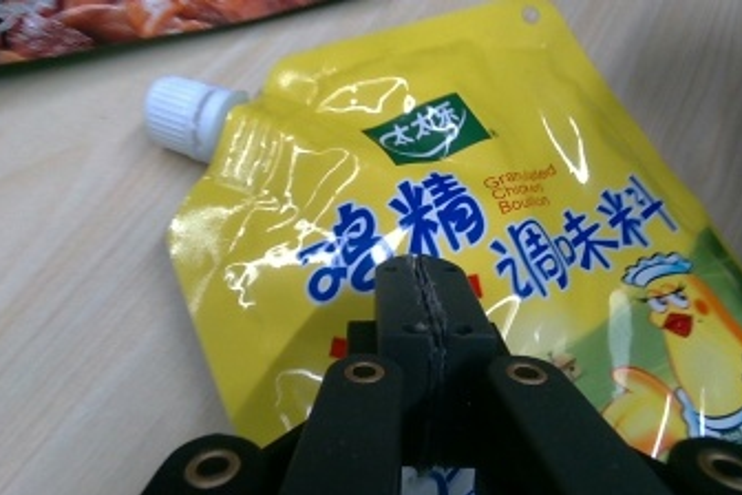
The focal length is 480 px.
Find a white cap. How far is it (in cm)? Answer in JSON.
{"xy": [186, 109], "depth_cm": 12.5}
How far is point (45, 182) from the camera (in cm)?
12.9
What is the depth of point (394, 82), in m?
0.132
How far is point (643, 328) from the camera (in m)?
0.112
